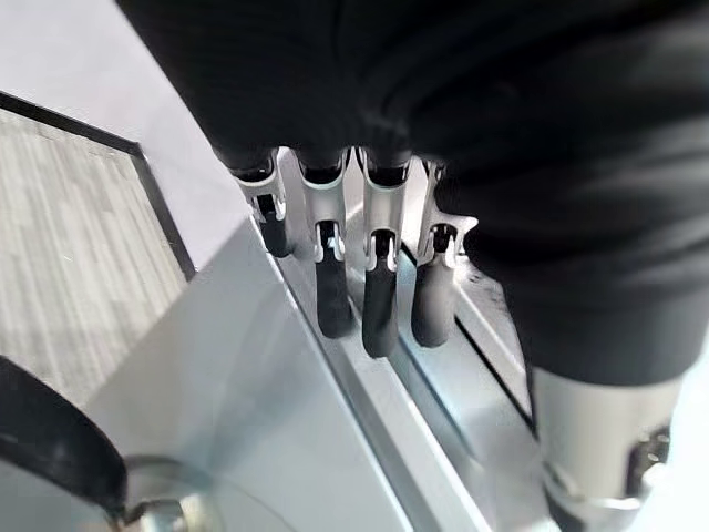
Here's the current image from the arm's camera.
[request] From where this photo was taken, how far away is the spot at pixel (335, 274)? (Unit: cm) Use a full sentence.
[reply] Seen from the camera, the spot at pixel (335, 274) lies at a depth of 13.7 cm.
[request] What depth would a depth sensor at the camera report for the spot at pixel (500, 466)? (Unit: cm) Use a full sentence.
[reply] The camera depth at the spot at pixel (500, 466) is 11.6 cm.
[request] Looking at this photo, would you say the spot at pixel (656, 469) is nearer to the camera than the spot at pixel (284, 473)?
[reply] yes
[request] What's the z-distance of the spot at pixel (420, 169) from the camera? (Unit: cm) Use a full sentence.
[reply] The range from the camera to the spot at pixel (420, 169) is 14.4 cm.
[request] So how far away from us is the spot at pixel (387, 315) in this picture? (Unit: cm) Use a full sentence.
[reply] From the look of it, the spot at pixel (387, 315) is 12.8 cm from the camera.
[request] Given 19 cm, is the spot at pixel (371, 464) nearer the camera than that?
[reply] yes
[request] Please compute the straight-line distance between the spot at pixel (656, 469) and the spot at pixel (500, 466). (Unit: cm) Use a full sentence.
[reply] In the real scene, the spot at pixel (656, 469) and the spot at pixel (500, 466) are separated by 4.2 cm, point to point.
